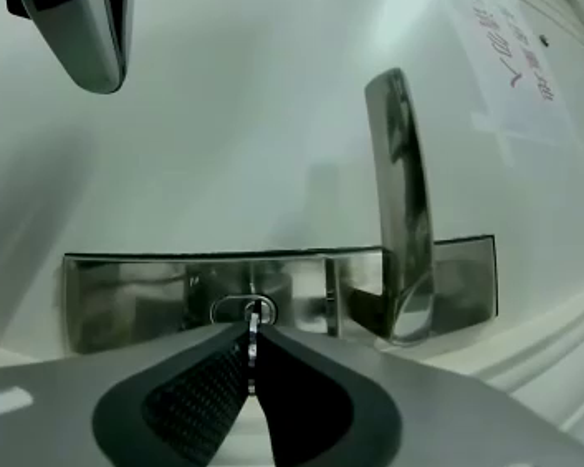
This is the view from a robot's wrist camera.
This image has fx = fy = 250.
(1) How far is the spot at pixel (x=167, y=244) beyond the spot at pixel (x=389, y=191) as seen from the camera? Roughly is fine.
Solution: 0.04 metres
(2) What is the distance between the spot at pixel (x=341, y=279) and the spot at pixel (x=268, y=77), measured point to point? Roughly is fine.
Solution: 0.16 metres
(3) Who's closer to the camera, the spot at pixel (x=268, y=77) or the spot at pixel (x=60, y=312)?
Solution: the spot at pixel (x=60, y=312)
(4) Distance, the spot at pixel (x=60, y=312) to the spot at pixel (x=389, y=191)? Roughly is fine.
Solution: 0.21 metres
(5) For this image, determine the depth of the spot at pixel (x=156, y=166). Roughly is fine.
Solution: 0.15 metres
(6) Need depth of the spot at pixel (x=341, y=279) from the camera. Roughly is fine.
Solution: 0.15 metres
